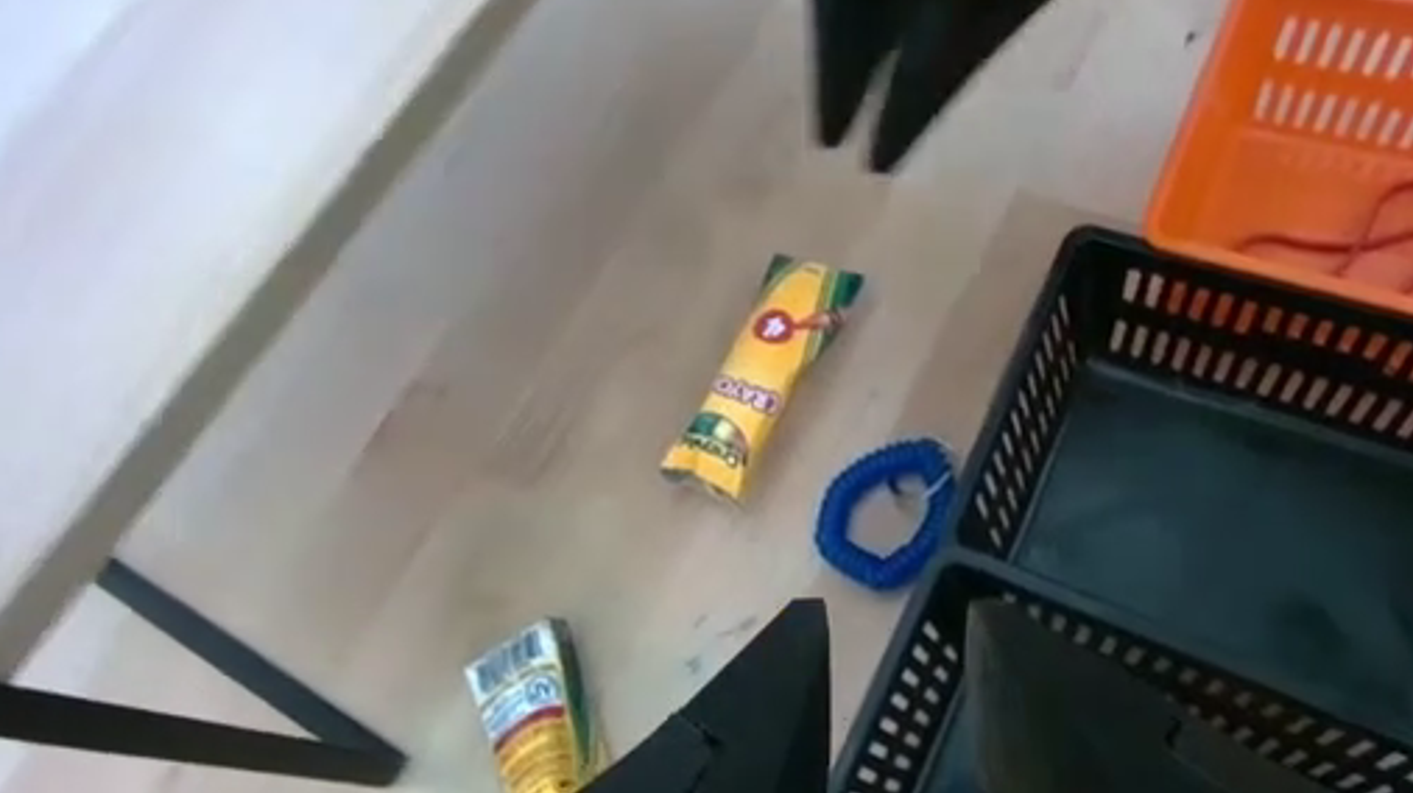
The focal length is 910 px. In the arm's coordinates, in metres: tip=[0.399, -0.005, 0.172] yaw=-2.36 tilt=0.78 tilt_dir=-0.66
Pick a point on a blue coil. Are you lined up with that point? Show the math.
Blue coil: pixel (917, 459)
Going straight down, the gripper lands at: (920, 778)
Error right in the picture ~ 0.004 m
Error up in the picture ~ 0.102 m
Picture right, in the arm's axes = (cos(yaw), sin(yaw)) = (cos(-2.36), sin(-2.36)) = (-0.710, -0.704)
Picture up, in the arm's axes = (-sin(yaw), cos(yaw)) = (0.704, -0.710)
Move = error right * picture right + error up * picture up = 0.004 * (-0.710, -0.704) + 0.102 * (0.704, -0.710) = (0.069, -0.075) m
Goal = tip + move = (0.399, -0.005) + (0.069, -0.075) = (0.468, -0.080) m
Distance to move = sqrt(0.069**2 + (-0.075)**2) = 0.102 m
Lined up (within 0.02 m)? 0.102 >= 0.02, so no
